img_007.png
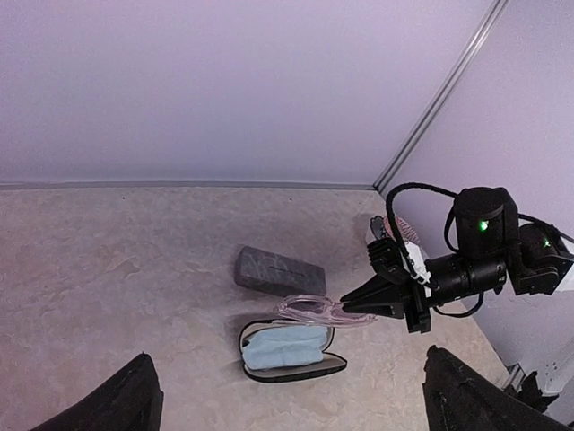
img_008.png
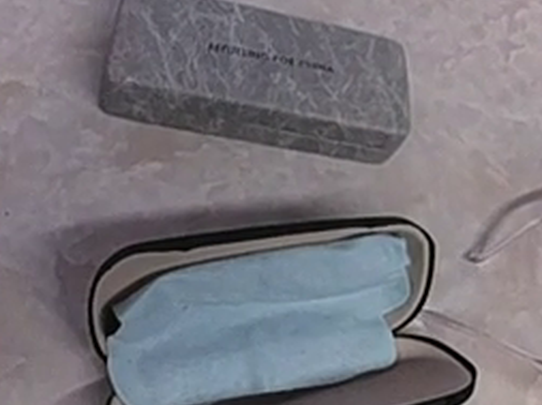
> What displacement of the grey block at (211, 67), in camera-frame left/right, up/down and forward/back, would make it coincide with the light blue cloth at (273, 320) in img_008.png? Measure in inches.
right by 1.4 inches; down by 4.7 inches; back by 1.2 inches
